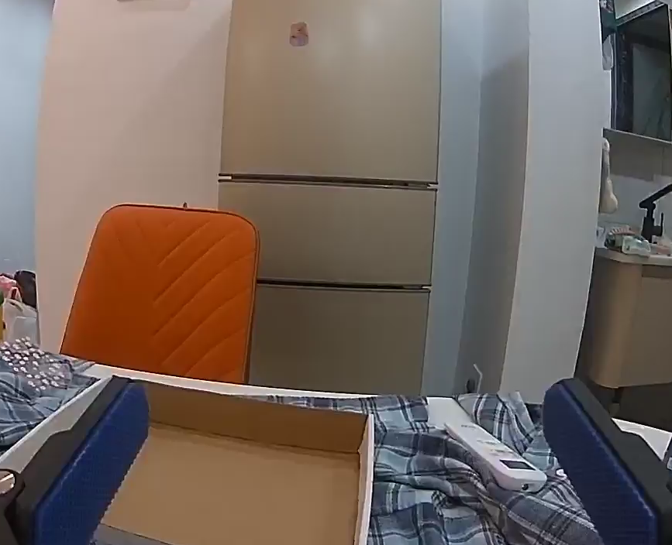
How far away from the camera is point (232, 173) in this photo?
1.092m

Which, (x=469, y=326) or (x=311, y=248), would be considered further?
(x=469, y=326)

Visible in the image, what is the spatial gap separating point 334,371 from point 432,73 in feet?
2.517

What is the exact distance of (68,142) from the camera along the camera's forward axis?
157.3 centimetres

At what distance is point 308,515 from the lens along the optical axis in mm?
305

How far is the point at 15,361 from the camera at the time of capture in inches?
16.51

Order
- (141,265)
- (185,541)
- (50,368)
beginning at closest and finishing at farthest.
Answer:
(185,541) → (50,368) → (141,265)

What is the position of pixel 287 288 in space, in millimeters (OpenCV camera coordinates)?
(-117, 39, 1141)

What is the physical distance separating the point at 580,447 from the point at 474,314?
4.995ft

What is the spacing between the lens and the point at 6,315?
2.173m

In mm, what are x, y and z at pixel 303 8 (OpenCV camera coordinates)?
(-81, -633, 1017)

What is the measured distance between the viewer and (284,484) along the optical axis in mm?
339

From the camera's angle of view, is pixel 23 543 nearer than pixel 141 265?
Yes

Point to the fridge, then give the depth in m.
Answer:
[339, 70], 1.046 m

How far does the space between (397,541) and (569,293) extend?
44.01 inches

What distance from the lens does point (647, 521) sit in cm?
5.7

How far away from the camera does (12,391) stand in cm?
37.5

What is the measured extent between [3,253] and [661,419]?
4.080 meters
